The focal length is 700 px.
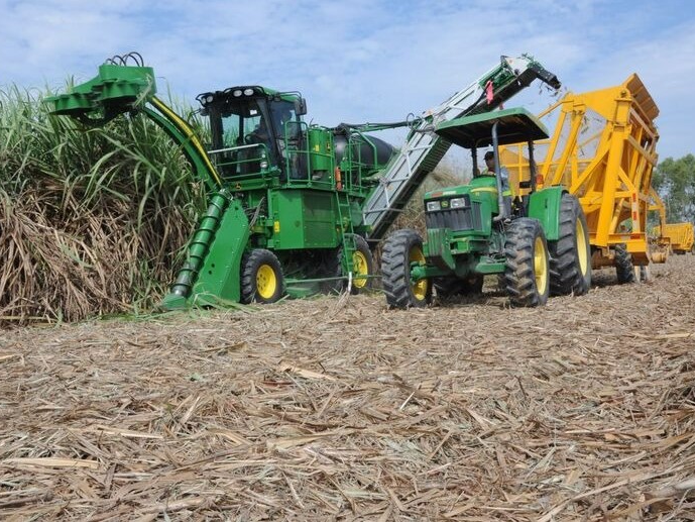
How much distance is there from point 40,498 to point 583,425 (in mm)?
2104

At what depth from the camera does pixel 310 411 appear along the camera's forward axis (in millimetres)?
3153

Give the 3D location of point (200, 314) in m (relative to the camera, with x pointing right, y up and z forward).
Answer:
(-1.38, -0.50, 6.55)

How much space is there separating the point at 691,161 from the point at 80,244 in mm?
49534

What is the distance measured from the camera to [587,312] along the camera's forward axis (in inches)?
237

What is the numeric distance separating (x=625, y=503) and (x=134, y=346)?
352 centimetres

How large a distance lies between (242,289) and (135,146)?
6.34ft

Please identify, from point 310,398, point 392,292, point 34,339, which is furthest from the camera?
point 392,292

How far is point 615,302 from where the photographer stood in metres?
6.75

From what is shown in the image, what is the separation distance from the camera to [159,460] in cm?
259

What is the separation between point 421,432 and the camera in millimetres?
2849

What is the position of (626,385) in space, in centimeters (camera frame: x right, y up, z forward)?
(138, -61, 349)

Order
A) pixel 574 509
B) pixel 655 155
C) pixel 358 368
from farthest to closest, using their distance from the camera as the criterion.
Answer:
pixel 655 155
pixel 358 368
pixel 574 509

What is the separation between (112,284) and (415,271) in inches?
118

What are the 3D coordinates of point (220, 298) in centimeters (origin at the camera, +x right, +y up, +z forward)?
(-132, -39, 727)

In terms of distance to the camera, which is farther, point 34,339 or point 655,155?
point 655,155

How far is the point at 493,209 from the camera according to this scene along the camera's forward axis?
7311 mm

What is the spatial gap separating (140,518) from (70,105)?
5795mm

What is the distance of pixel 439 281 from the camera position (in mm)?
8243

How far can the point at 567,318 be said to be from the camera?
5628 millimetres

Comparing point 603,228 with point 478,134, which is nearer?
point 478,134

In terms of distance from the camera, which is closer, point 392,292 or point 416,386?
point 416,386

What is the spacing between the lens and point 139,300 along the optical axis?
6966 mm
